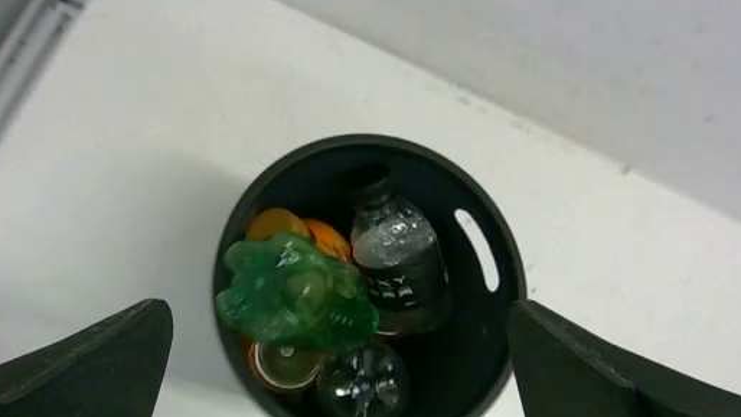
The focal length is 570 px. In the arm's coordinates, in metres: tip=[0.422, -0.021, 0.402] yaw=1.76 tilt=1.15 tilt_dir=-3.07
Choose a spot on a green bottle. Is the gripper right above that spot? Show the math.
Green bottle: pixel (293, 295)
Spot straight below the gripper: (267, 355)
Offset right in the image ≈ 0.006 m
Offset up in the image ≈ 0.026 m
Image right, in the arm's axes = (cos(yaw), sin(yaw)) = (cos(1.76), sin(1.76)) = (-0.188, 0.982)
Image up, in the arm's axes = (-sin(yaw), cos(yaw)) = (-0.982, -0.188)
Move = offset right × image right + offset up × image up = 0.006 × (-0.188, 0.982) + 0.026 × (-0.982, -0.188) = (-0.027, 0.001) m
Target = tip + move = (0.422, -0.021) + (-0.027, 0.001) = (0.395, -0.020) m
Distance to move = √((-0.027)² + 0.001²) = 0.027 m
Lined up (within 0.02 m)? 0.027 ≥ 0.02, so no
